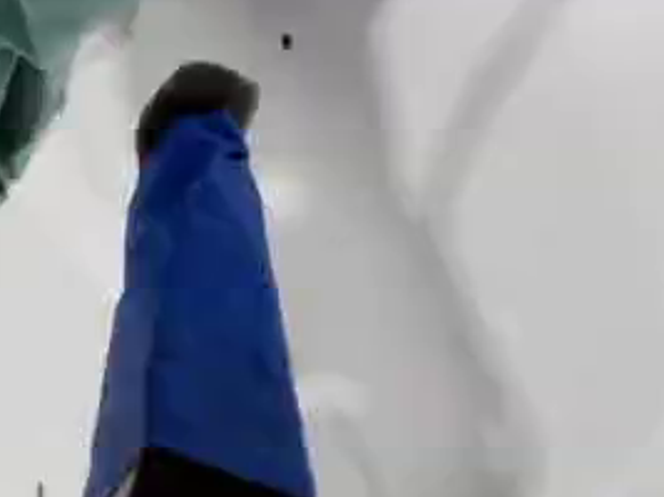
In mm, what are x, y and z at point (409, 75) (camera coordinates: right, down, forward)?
(17, -38, 270)

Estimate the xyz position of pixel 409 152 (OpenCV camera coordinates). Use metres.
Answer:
(0.017, -0.022, 0.278)

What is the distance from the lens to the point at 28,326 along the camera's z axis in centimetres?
33.3

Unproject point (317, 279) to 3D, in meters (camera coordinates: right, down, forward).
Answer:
(-0.004, 0.008, 0.297)

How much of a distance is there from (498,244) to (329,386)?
0.192 feet

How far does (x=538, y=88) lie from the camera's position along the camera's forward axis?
26.4 cm

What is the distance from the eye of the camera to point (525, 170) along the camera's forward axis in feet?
0.895

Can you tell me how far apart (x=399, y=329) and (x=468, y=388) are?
0.072ft

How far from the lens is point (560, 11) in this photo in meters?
0.256

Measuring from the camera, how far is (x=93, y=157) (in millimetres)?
306

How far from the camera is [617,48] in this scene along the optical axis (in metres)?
0.256

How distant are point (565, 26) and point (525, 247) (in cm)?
5.1

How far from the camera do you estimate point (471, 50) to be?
26.4 cm

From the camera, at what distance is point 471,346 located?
29.6 centimetres

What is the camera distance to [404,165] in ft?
0.918
